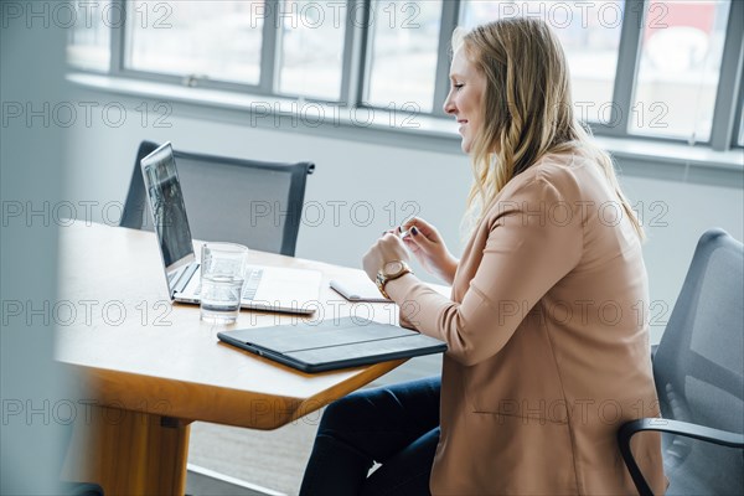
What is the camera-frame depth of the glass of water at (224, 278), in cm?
156.0
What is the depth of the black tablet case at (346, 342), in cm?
140.4
